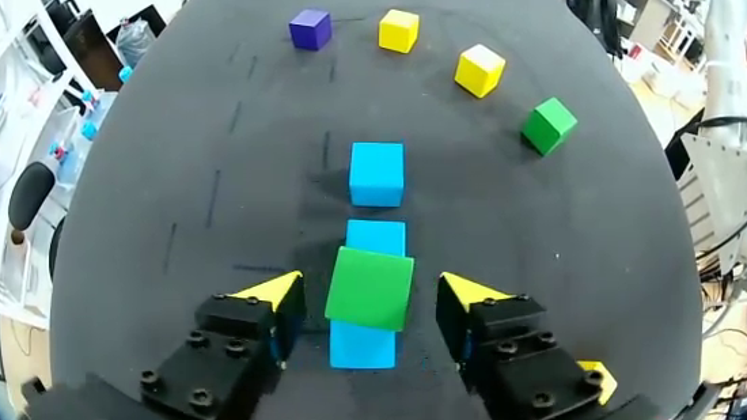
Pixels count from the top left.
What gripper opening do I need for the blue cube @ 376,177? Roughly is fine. 3 centimeters
